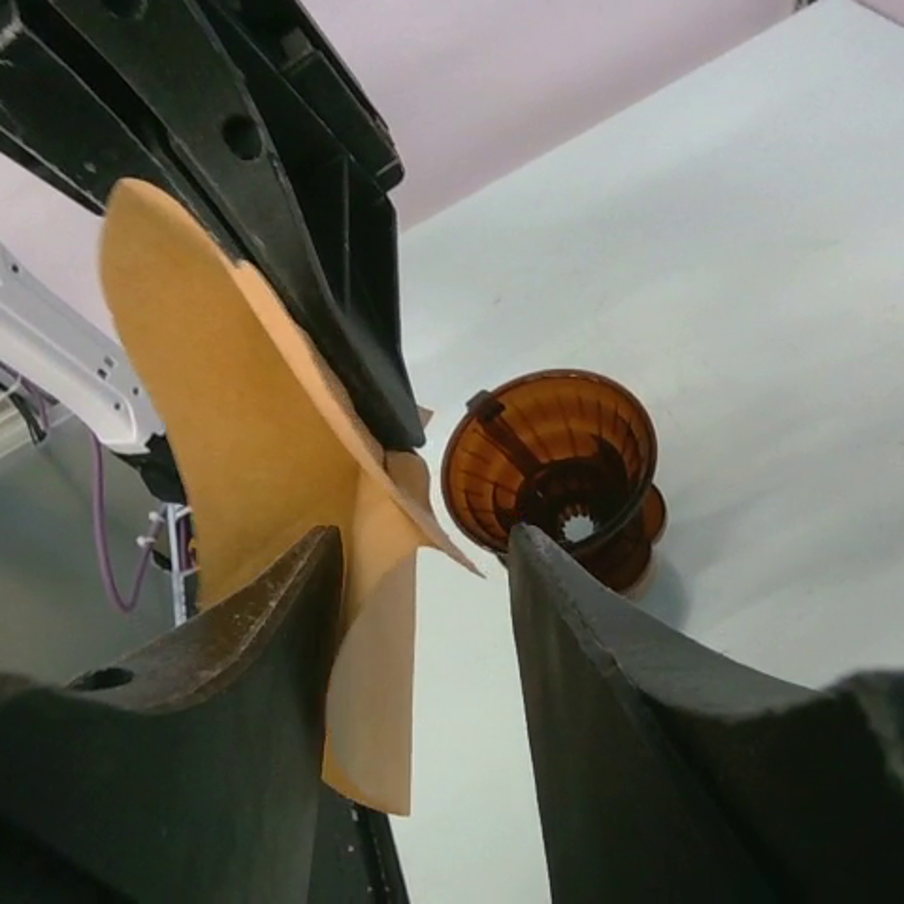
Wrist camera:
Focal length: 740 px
- is the filter @ 548,451 left of the jaws
- No
- The filter @ 548,451 — how far ahead of the fingertips along the approach axis? I need it in millimeters.
- 178 millimetres along the approach axis.
- How much left-right adjustment before the fingers are lined up with the paper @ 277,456? I need it in millimeters.
- Looks like 30 millimetres left.
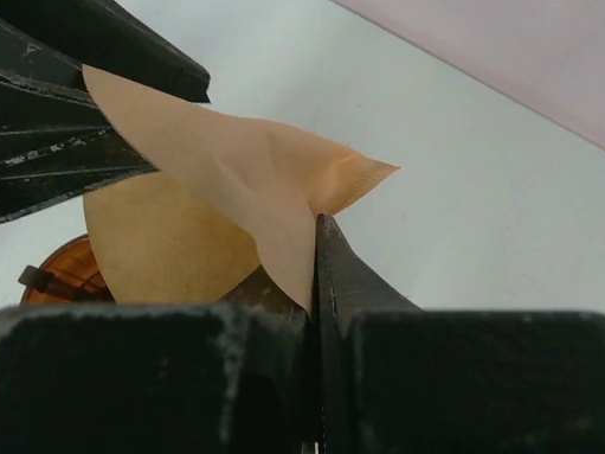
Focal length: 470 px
- is the paper @ 262,176 left of the jaws
- Yes
